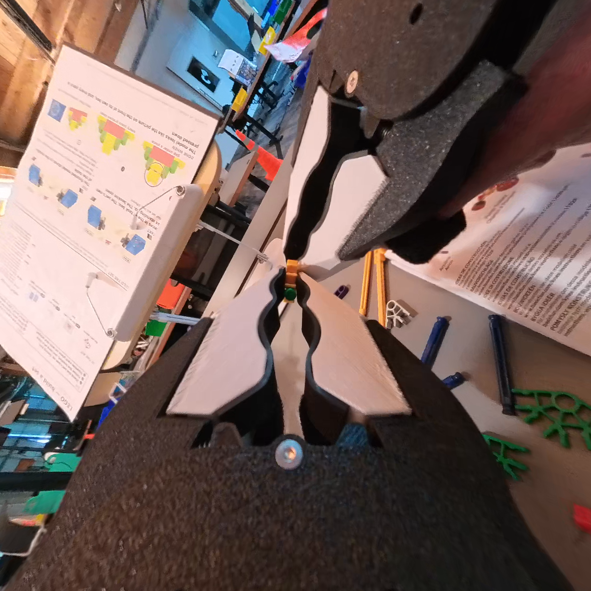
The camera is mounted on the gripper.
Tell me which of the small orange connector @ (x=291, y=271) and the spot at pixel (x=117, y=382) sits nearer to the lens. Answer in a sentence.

It's the small orange connector @ (x=291, y=271).

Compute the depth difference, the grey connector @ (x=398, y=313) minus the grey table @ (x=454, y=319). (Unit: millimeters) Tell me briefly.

Approximately 30 mm.

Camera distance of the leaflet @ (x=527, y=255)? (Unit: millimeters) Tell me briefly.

138 mm, roughly.

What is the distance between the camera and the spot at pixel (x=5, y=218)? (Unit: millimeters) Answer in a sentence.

It's about 377 mm away.

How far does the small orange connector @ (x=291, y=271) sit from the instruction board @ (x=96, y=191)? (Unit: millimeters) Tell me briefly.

Best guess: 350 mm.

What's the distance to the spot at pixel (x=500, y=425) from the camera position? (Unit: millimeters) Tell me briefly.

133 mm, roughly.

